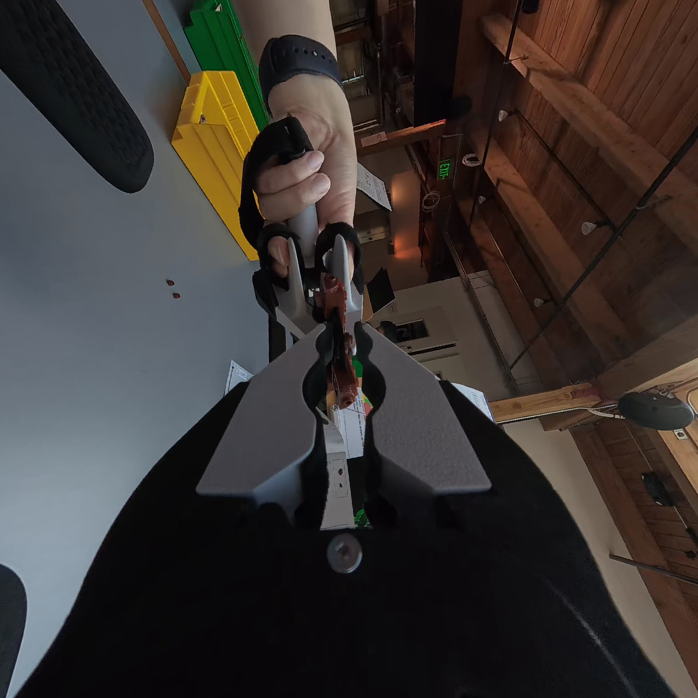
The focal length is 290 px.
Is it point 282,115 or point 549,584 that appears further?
point 282,115

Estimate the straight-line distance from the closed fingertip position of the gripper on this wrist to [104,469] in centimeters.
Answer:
26.2

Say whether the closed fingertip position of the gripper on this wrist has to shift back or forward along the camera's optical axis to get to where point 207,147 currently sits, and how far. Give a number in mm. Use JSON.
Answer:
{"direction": "forward", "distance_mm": 323}

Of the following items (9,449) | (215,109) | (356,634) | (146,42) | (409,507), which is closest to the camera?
(356,634)

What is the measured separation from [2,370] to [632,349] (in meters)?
3.98

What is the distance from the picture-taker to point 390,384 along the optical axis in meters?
0.09

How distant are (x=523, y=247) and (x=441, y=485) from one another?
526.1 centimetres

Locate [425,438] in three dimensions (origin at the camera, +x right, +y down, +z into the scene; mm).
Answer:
(20, 23, 75)

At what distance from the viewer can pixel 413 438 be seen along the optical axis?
0.08 metres

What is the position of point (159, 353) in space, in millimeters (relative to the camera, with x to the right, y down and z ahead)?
(-226, 6, 349)

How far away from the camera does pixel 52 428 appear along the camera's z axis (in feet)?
0.73

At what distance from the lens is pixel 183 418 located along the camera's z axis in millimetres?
364

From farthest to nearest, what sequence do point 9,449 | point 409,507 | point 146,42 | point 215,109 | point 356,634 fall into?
point 215,109, point 146,42, point 9,449, point 409,507, point 356,634

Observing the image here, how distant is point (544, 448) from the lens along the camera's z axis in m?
3.74

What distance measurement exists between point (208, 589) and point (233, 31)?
0.90 m

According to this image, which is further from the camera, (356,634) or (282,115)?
(282,115)

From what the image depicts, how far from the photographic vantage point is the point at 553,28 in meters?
3.02

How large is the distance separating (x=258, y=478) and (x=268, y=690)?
34mm

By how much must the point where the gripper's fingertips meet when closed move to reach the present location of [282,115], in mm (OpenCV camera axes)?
(-47, -157, 60)

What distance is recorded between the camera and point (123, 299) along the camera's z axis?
1.026 feet

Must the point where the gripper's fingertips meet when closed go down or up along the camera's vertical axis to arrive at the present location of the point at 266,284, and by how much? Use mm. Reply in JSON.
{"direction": "up", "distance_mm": 34}

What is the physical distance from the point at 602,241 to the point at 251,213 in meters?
3.96

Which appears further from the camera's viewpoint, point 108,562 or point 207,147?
point 207,147

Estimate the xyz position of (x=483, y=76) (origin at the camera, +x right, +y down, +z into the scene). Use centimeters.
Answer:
(198.9, -404.0, 433.6)

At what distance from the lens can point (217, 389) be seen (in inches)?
17.72

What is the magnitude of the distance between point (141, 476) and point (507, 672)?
34.6cm

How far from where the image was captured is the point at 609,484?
341.3 cm
